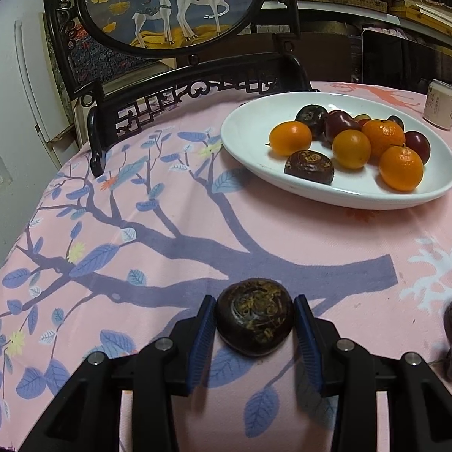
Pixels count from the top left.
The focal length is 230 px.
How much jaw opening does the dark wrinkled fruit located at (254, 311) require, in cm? ~3.8 cm
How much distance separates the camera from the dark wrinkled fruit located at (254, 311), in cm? ~10.3 cm
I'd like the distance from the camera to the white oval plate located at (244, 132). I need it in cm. ~23.6 cm
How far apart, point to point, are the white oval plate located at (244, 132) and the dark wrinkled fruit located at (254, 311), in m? ~0.201 m
